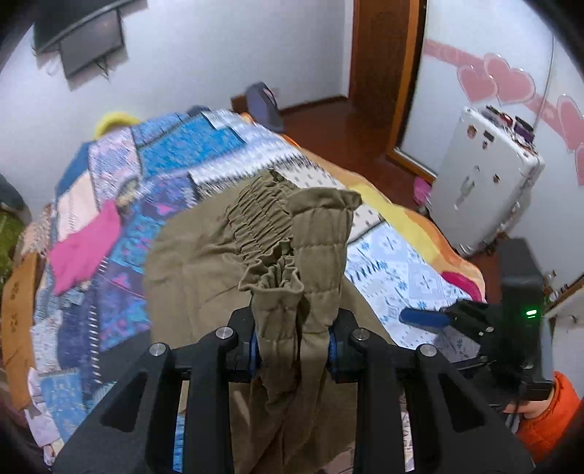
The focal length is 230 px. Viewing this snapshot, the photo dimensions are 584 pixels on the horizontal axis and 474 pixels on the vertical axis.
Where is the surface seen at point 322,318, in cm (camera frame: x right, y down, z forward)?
(1.1, 3.2, 8.0)

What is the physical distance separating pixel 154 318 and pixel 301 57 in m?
2.042

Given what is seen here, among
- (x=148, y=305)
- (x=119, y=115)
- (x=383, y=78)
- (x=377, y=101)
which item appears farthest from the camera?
(x=377, y=101)

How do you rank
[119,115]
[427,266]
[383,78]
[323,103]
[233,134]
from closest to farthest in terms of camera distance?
[427,266], [233,134], [119,115], [383,78], [323,103]

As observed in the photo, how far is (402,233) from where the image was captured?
0.308 m

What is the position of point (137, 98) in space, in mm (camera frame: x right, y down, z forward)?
(-963, -842, 941)

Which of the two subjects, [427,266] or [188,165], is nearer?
[427,266]

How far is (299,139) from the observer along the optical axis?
4.993 feet

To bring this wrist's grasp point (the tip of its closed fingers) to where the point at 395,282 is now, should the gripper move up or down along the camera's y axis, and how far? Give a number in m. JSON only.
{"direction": "down", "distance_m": 0.025}

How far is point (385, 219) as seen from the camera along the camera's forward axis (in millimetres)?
323

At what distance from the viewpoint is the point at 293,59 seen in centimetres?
143.9

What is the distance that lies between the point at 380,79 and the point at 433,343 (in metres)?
2.118

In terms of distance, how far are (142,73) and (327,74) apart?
1640 mm

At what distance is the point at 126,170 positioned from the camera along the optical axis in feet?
1.530

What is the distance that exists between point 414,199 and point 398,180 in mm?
178

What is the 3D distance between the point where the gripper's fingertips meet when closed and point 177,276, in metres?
0.134

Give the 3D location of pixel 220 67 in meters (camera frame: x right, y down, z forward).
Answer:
(-0.498, -1.146, 1.158)

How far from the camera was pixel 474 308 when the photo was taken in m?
0.164

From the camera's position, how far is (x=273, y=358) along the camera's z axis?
0.075 m

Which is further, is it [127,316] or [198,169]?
[198,169]

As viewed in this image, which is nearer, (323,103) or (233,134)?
(233,134)

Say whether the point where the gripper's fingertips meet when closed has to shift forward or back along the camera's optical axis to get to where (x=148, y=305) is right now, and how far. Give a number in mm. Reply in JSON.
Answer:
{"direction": "forward", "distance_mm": 54}

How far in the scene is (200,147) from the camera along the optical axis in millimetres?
468

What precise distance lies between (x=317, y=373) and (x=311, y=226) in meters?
0.059

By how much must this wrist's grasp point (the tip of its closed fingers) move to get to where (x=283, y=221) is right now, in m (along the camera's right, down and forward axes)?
(-0.008, -0.045, 0.049)

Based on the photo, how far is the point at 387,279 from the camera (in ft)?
0.856

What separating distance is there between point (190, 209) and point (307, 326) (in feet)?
0.820
